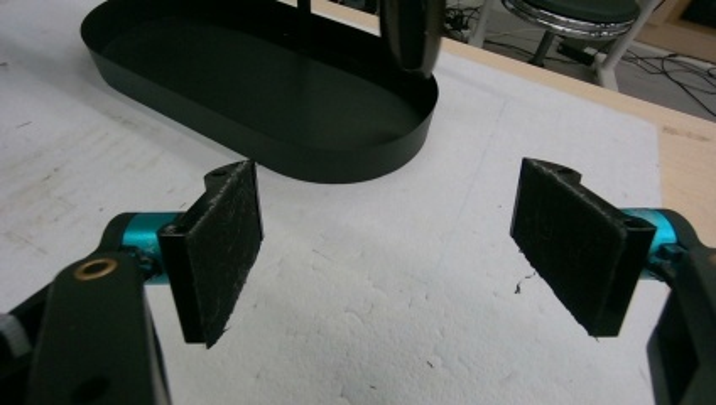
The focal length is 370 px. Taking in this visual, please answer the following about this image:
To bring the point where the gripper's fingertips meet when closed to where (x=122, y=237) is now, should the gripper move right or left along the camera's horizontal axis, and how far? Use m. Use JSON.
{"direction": "left", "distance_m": 0.061}

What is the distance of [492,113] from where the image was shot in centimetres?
30.7

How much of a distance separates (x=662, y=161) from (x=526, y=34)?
76.70 inches

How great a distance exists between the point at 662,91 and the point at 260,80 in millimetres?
2064

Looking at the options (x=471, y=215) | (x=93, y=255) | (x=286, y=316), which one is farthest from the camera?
(x=471, y=215)

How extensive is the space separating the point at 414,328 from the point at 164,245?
0.139 metres

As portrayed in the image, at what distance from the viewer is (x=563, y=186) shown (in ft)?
0.294

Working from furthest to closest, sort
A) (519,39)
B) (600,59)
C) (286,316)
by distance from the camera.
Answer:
1. (519,39)
2. (600,59)
3. (286,316)

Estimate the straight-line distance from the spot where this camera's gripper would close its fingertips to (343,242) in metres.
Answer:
0.102

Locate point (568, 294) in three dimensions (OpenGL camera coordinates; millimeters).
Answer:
(51, -22, -88)

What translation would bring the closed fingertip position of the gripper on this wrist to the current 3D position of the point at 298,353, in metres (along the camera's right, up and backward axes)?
(-0.036, -0.064, -0.057)

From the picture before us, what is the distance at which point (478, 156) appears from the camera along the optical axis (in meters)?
0.270

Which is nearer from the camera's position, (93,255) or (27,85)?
(93,255)

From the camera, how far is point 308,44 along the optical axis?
0.340 meters

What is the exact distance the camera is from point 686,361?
6.2 centimetres

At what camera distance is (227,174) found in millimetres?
98

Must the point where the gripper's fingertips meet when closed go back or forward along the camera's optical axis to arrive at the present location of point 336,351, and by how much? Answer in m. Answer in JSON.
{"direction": "forward", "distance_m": 0.059}

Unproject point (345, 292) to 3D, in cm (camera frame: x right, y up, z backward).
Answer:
(-0.6, -4.7, -19.1)

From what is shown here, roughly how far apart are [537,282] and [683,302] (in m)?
0.148

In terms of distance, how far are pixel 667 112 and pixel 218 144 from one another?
436 mm

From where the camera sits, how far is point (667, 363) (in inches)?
2.65

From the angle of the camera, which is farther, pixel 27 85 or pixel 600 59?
pixel 600 59

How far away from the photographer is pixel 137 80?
0.831 ft

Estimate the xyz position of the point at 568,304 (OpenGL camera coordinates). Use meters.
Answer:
(0.051, -0.025, -0.089)

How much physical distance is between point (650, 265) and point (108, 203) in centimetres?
24.9

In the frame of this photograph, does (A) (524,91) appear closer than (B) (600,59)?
Yes

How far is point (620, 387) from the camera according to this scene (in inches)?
6.79
